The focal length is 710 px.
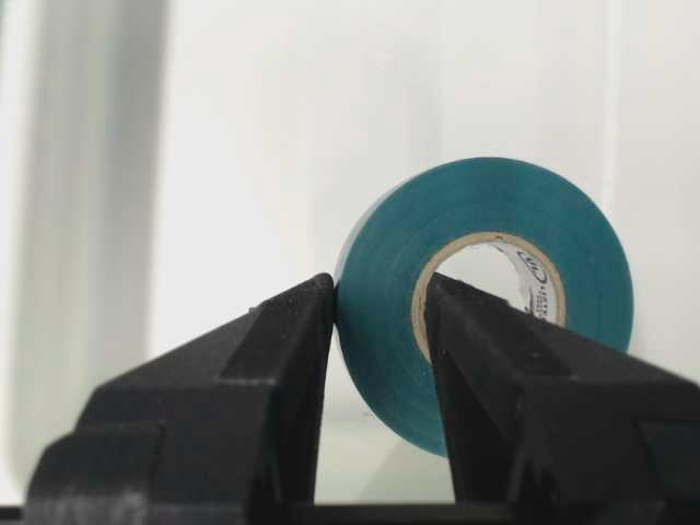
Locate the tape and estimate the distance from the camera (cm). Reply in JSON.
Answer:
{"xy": [481, 202], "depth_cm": 15.9}

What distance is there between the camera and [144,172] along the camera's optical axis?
221mm

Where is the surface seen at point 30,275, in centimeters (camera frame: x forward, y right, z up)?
(17.3, -7.7, -0.1)

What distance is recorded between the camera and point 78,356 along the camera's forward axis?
0.663 feet

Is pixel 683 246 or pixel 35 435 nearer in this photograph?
pixel 35 435

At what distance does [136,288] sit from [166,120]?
5.3cm

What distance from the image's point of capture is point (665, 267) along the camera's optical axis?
257 mm

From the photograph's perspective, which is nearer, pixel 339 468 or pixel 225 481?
pixel 225 481

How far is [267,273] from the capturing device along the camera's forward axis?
0.231 m

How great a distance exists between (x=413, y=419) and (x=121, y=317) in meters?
0.105

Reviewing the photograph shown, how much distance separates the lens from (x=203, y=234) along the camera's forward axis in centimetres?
22.6

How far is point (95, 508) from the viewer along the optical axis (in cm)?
7.7

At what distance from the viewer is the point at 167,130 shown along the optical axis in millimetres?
223

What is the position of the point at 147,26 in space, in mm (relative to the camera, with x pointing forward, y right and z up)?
(222, -62, 77)

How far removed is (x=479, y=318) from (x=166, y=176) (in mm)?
136

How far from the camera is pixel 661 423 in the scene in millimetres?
78

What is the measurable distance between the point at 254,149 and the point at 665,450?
17.7 centimetres

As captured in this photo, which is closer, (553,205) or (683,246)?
(553,205)
